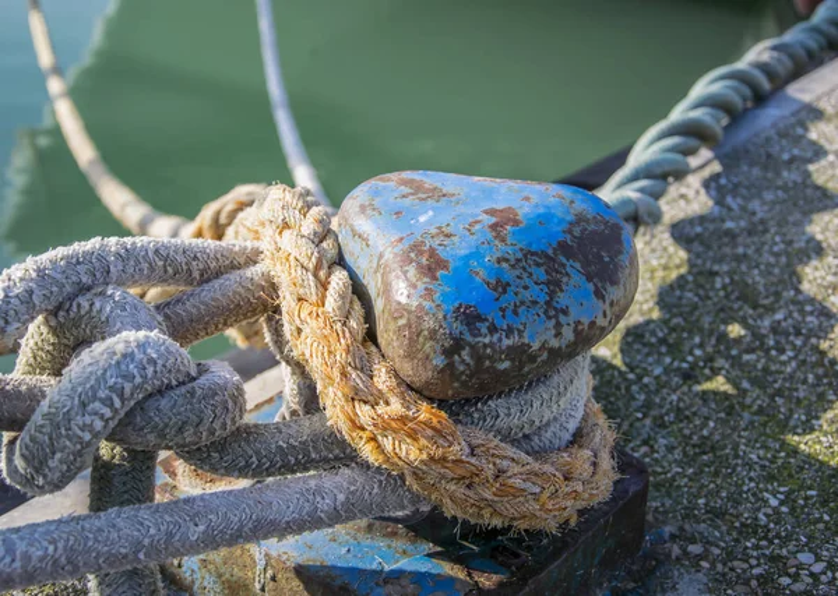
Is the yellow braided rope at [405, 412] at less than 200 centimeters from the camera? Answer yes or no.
Yes.
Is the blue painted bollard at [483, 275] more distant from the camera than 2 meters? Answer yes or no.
No.
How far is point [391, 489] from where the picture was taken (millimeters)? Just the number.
1336
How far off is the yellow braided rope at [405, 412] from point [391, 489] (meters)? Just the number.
0.105
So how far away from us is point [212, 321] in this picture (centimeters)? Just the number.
143.2
